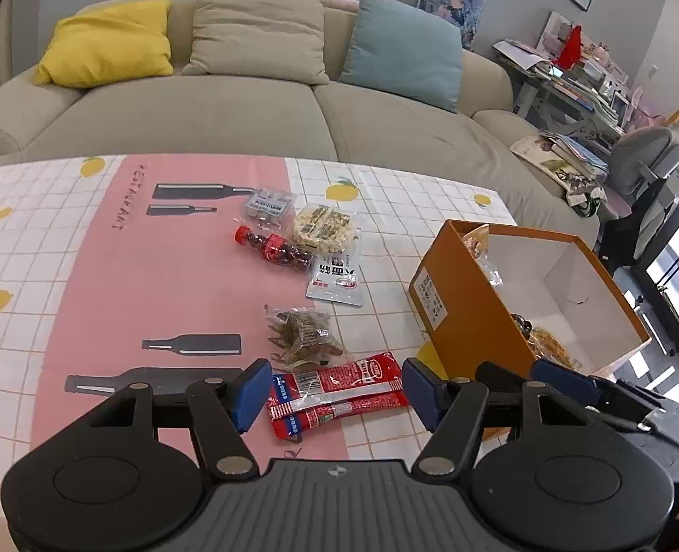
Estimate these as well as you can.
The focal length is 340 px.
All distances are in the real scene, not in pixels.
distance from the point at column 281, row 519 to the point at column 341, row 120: 86 cm
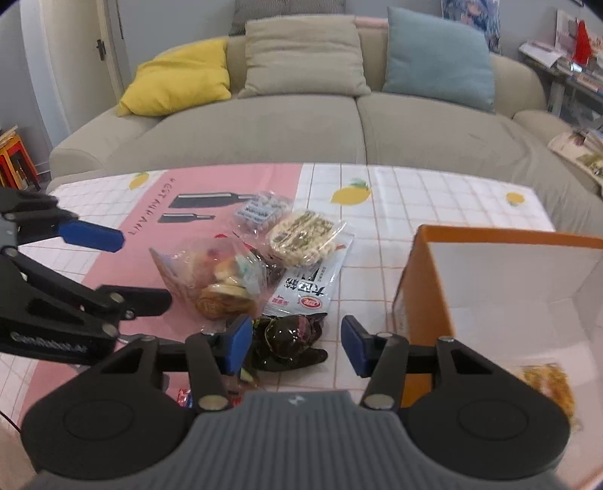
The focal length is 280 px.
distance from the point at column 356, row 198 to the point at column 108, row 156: 74 cm
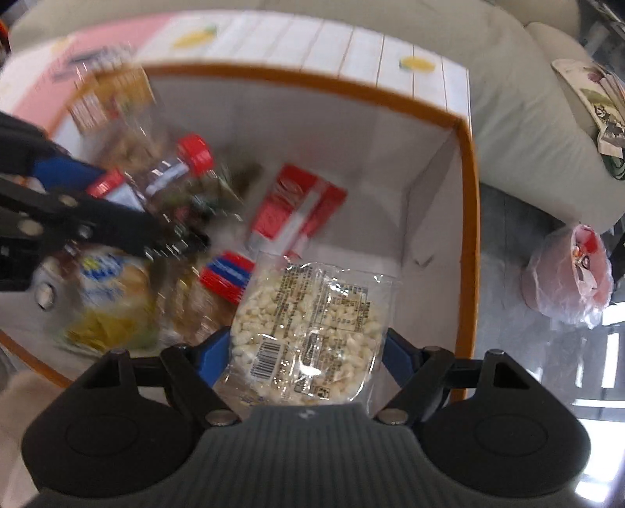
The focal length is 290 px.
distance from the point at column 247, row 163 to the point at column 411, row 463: 24 cm
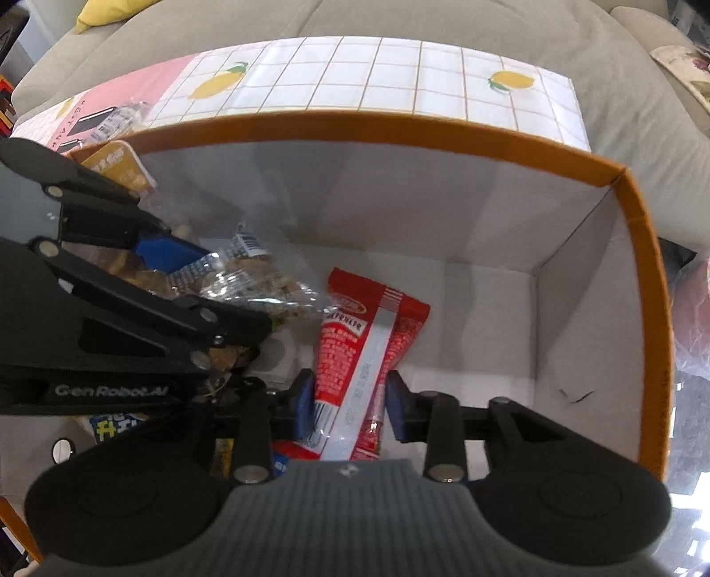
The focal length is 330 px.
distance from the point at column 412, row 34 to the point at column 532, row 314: 37 cm
